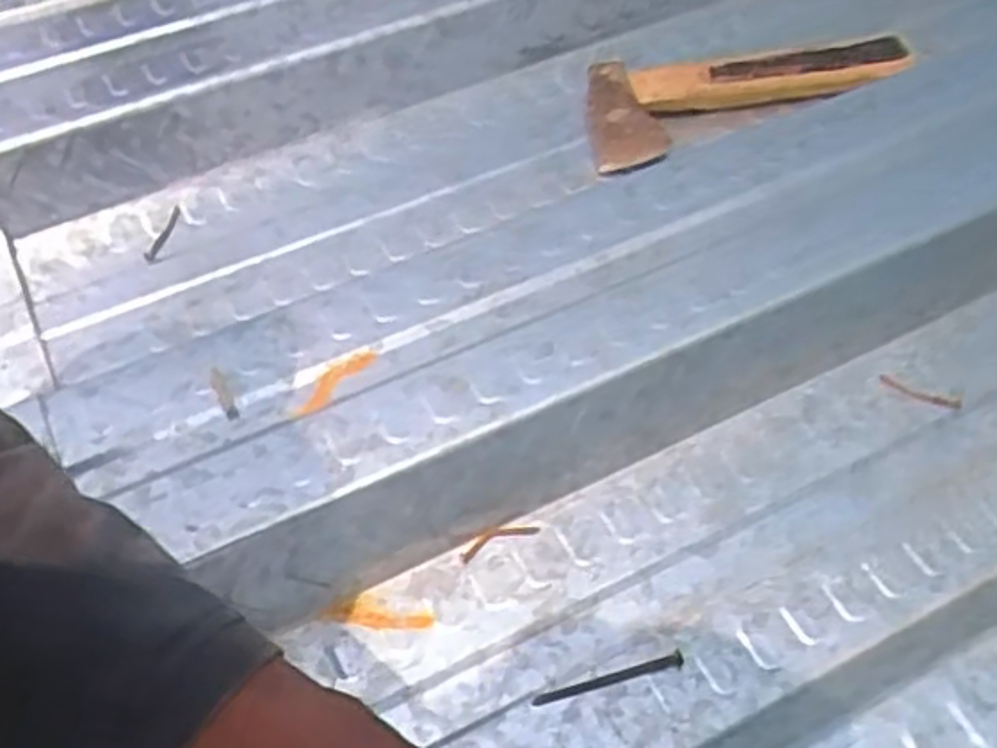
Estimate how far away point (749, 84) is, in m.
0.690
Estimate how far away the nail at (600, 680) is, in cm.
48.1
